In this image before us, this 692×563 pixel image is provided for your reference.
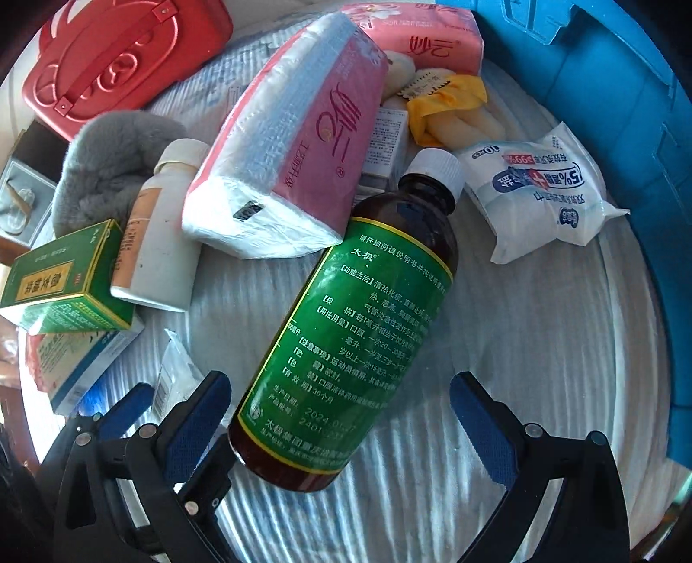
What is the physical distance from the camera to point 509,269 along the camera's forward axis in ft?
0.379

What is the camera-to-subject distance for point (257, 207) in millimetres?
75

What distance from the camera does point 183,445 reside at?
61 millimetres

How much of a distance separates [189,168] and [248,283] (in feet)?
0.252

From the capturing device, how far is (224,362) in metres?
0.131

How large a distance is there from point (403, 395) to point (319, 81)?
13.6cm

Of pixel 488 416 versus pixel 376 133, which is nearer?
pixel 488 416

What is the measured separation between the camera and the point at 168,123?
145 mm

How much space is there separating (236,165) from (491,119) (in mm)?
152

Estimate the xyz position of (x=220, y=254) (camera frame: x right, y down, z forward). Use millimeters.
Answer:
(-72, -21, 144)

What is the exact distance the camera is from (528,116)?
5.20 inches

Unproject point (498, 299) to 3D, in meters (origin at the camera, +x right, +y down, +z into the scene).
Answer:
(0.075, 0.005, 0.114)

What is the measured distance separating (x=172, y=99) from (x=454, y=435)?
16.87 inches

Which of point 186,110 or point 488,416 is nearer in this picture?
point 488,416

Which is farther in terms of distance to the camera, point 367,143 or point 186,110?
point 186,110

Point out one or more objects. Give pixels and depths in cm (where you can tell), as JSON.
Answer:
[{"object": "white striped cloth", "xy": [540, 346], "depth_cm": 10.4}, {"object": "brown syrup bottle", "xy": [358, 320], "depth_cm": 7.9}, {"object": "pink tissue pack", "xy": [294, 143], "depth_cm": 7.3}, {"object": "blue container", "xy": [613, 78]}]

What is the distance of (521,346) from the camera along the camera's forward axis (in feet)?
0.350

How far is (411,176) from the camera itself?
10.0cm
